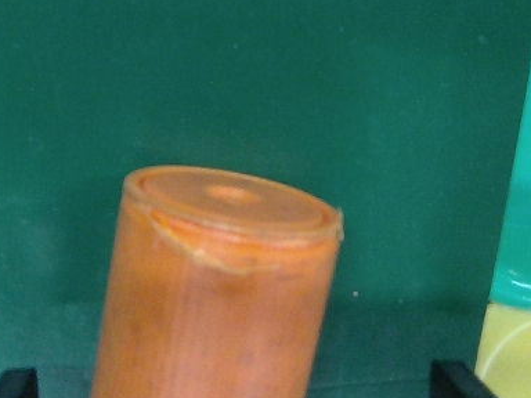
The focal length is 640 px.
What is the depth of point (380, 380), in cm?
16.2
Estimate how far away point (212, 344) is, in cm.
13.0
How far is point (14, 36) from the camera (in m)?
0.142
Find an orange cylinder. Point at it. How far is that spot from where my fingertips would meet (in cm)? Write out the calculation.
Where the fingertips would meet: at (231, 383), depth ~ 16.0 cm
Orange cylinder: at (224, 257), depth ~ 12.7 cm
Ahead = object depth - fingertip depth = 12.7 - 16.0 = -3.3 cm
Right of the fingertips ~ -0.4 cm
Down from the fingertips ~ -3.7 cm
Distance = sqrt(ahead**2 + right**2 + down**2) = sqrt((-3.3)**2 + (-0.4)**2 + (-3.7)**2) = 5.0 cm
